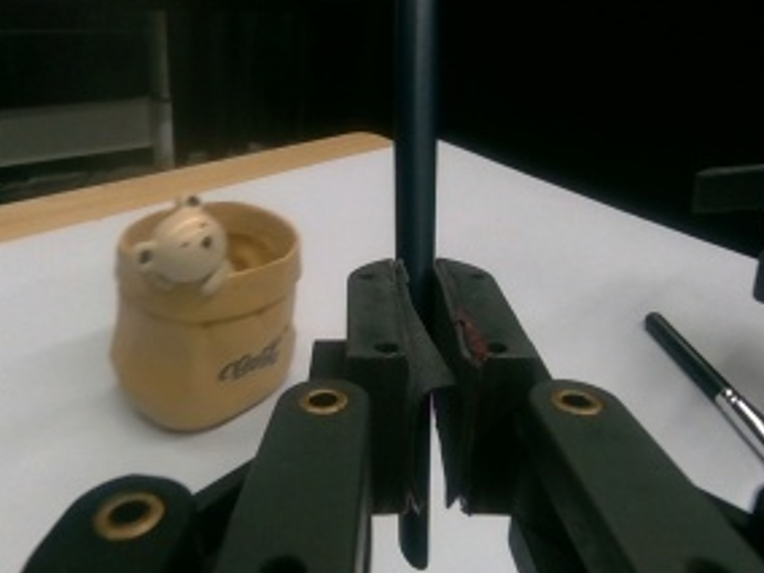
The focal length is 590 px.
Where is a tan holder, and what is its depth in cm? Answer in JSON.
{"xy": [200, 345], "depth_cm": 23.3}
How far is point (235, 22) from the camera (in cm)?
188.9
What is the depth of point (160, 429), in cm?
25.8
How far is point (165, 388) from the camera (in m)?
0.24
